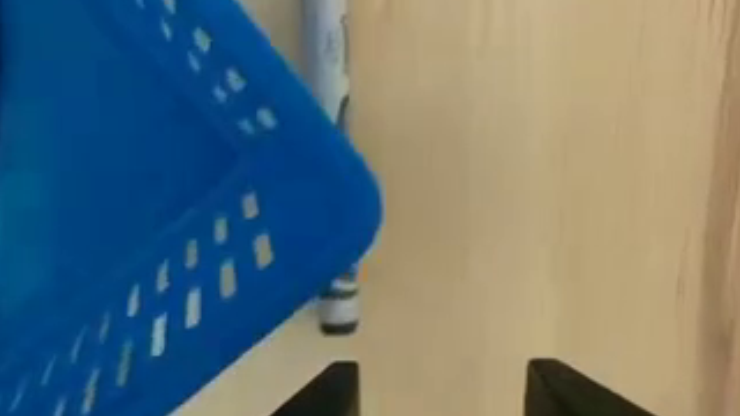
Prompt: Is a rightward sweep from the image centre the one that risks meeting the blue tray seen at [179, 206]?
Response: no

Prompt: To slide the blue tray seen at [179, 206] to the nearest side edge of the photo, which way should it move, right or left?
Response: left

